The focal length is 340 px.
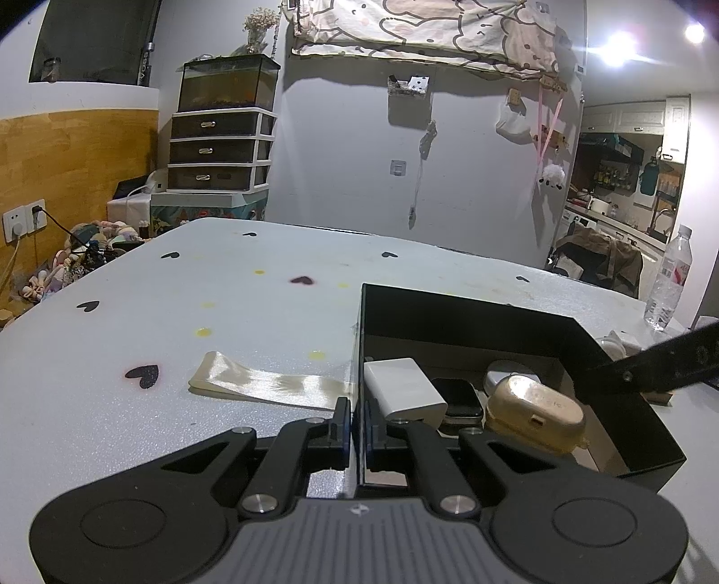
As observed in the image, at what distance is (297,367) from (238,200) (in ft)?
2.78

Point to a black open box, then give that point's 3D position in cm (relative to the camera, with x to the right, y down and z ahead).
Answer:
(472,310), at (8.9, -1.4, 25.4)

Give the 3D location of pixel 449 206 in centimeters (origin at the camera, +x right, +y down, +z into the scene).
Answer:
(32.2, -43.3, 111.7)

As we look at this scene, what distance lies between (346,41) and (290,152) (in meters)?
0.46

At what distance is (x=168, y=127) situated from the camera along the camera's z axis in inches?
39.82

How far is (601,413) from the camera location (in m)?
0.20

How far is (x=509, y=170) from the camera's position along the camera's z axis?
1020 mm

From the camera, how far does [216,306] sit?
1.062 feet

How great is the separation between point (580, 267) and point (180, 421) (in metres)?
1.30

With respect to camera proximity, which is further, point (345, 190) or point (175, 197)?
point (345, 190)

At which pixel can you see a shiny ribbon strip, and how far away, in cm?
(265, 384), 23.1 cm

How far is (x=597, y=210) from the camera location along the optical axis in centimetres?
213.1

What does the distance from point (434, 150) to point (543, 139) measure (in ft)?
1.35

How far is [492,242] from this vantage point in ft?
3.79

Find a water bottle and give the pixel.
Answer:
[667, 281]

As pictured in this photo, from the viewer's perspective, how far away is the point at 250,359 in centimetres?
25.7

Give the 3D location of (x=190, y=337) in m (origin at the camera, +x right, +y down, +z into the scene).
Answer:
(-0.148, 0.008, 0.268)

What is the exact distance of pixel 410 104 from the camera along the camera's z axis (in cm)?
95.1

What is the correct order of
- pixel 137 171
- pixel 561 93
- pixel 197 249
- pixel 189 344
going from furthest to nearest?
pixel 137 171 → pixel 561 93 → pixel 197 249 → pixel 189 344

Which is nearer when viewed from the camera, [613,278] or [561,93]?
[561,93]
